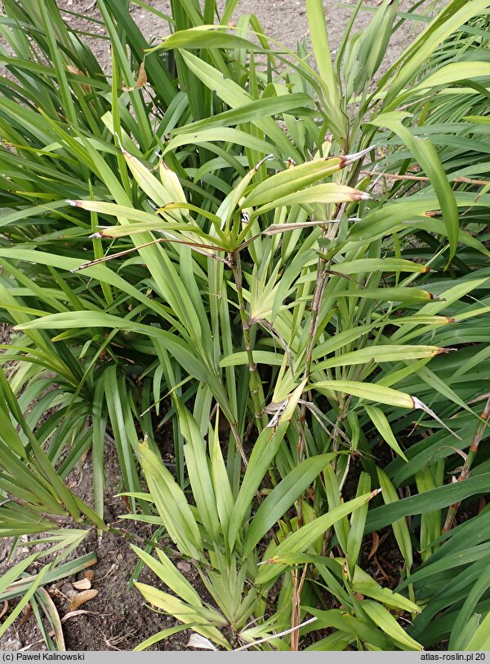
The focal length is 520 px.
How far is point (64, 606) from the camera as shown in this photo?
0.91m

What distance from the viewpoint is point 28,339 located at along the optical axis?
3.15ft

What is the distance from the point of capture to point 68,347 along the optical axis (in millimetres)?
917

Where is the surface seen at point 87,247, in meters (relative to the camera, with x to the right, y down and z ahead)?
(-0.32, -0.17, 1.05)

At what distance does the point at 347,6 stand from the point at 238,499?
3.60ft

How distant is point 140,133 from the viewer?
3.18ft

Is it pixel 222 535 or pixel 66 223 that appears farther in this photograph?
pixel 66 223

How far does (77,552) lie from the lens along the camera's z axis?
958 mm

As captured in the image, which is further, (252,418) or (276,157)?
(252,418)

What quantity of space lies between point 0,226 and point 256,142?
588mm

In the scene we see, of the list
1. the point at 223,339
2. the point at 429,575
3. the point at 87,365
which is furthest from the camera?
the point at 87,365

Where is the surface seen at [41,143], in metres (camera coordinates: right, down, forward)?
(-0.40, -0.37, 1.02)

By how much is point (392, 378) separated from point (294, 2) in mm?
2023

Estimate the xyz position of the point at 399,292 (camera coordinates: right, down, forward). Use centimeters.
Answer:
(17, -4, 56)

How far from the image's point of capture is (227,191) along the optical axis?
98cm

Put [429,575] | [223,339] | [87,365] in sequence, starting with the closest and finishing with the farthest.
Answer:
[429,575] → [223,339] → [87,365]

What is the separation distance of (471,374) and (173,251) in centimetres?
52

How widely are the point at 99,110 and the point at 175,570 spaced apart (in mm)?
923

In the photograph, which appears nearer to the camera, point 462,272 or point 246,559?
point 246,559

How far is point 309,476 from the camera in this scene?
63 cm

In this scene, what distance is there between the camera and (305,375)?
2.02 feet

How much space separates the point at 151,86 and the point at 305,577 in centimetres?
97

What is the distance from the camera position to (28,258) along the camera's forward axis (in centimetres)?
72
